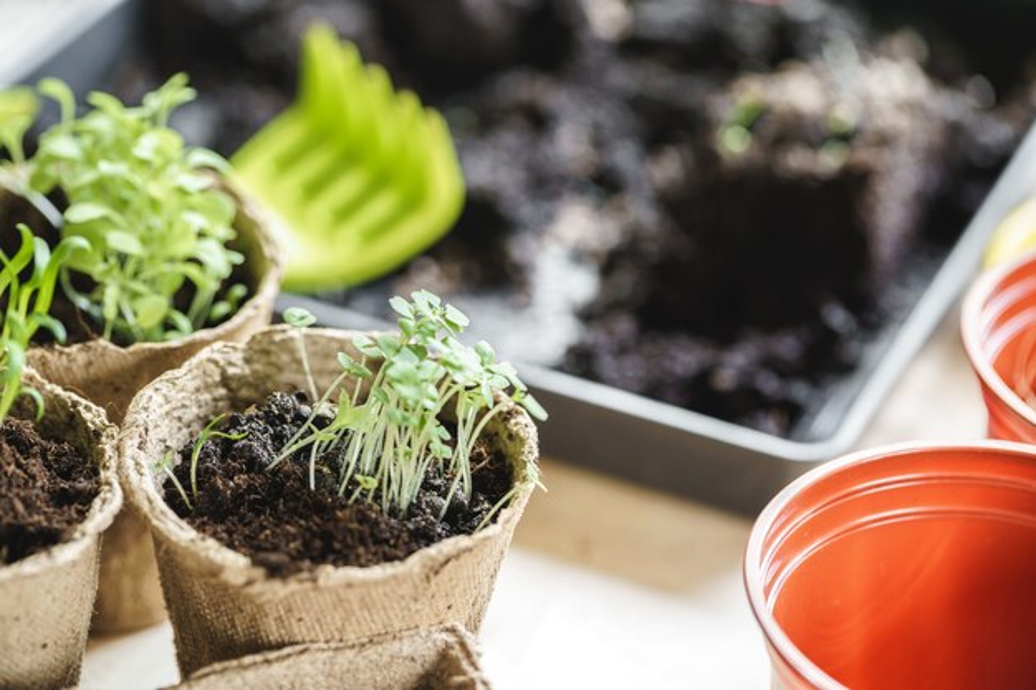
Between the green rake head at x=351, y=169 and the biodegradable peat pot at x=123, y=384, the greater distance from the camera belongs to the green rake head.
As far as I can tell, pixel x=793, y=298 is 55.1 centimeters from the camera.
Between pixel x=760, y=480 and pixel x=815, y=50, the one more in the foreground is pixel x=760, y=480.
Pixel x=563, y=407 lies at roughly 48.4 centimeters from the camera.
